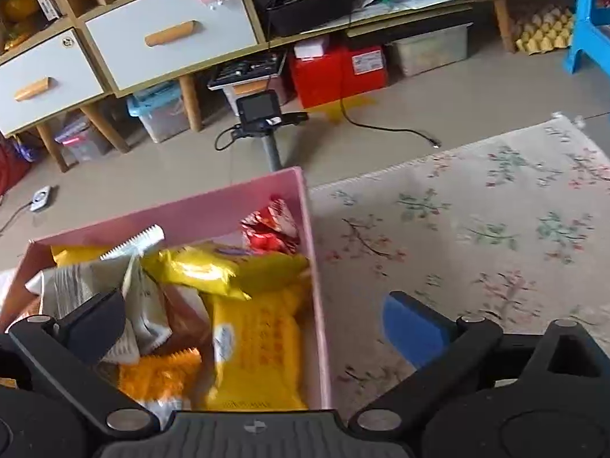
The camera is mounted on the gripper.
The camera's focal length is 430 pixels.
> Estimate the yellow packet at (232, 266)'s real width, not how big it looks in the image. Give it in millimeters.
Around 24 mm across.
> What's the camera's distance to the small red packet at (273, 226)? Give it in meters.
0.278 m, roughly.
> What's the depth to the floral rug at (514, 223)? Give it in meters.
Looks like 0.260 m.
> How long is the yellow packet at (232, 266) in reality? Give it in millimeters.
I'd say 96 mm.
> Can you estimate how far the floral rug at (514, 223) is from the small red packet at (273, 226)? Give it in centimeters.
17.0 cm
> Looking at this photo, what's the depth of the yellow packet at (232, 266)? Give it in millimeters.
220 mm, roughly.
